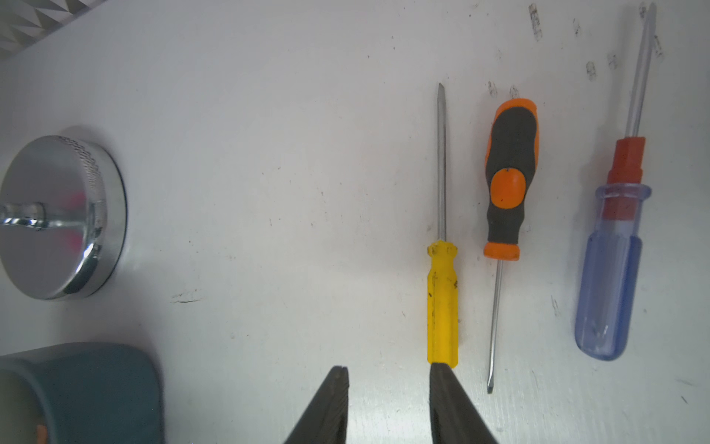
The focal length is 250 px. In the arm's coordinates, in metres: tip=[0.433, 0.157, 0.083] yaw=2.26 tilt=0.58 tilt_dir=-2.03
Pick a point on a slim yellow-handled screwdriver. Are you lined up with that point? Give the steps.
Slim yellow-handled screwdriver: at (442, 250)
Spot straight below the gripper: (408, 321)
Gap right in the image: about 0.022 m
Gap up in the image: about 0.044 m
Image right, in the arm's axes = (cos(yaw), sin(yaw)) = (cos(2.26), sin(2.26)) = (-0.636, 0.772)
Image up, in the arm's axes = (-sin(yaw), cos(yaw)) = (-0.772, -0.636)
Move = gap right * image right + gap up * image up = 0.022 * (-0.636, 0.772) + 0.044 * (-0.772, -0.636) = (-0.048, -0.011) m
New position = tip + move = (0.433, 0.157) + (-0.048, -0.011) = (0.385, 0.146) m
Distance to move = sqrt((-0.048)^2 + (-0.011)^2) = 0.049 m
Lined up (within 0.02 m)? 0.049 >= 0.02, so no
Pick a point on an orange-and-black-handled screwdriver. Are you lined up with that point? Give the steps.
Orange-and-black-handled screwdriver: at (514, 141)
Spot straight below the gripper: (408, 321)
Gap right in the image: about 0.059 m
Gap up in the image: about 0.098 m
Image right, in the arm's axes = (cos(yaw), sin(yaw)) = (cos(2.26), sin(2.26)) = (-0.636, 0.772)
Image up, in the arm's axes = (-sin(yaw), cos(yaw)) = (-0.772, -0.636)
Move = gap right * image right + gap up * image up = 0.059 * (-0.636, 0.772) + 0.098 * (-0.772, -0.636) = (-0.113, -0.017) m
New position = tip + move = (0.433, 0.157) + (-0.113, -0.017) = (0.320, 0.140) m
Distance to move = sqrt((-0.113)^2 + (-0.017)^2) = 0.114 m
Lined up (within 0.02 m)? 0.114 >= 0.02, so no
